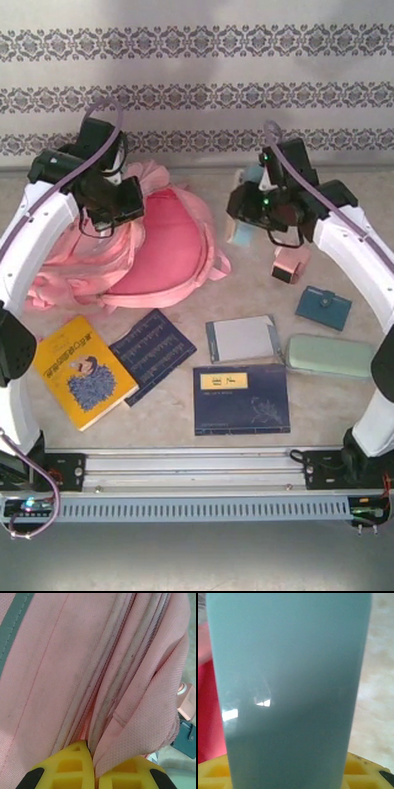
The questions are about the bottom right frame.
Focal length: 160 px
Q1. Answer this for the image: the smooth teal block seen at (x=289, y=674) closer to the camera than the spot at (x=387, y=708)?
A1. yes

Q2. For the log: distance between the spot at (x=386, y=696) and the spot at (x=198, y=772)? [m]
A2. roughly 0.291 m

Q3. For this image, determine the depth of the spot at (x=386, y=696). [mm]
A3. roughly 279 mm

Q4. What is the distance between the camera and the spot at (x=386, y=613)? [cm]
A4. roughly 30.0 cm

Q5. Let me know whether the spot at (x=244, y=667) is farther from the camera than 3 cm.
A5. yes

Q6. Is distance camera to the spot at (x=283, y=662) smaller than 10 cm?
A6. yes

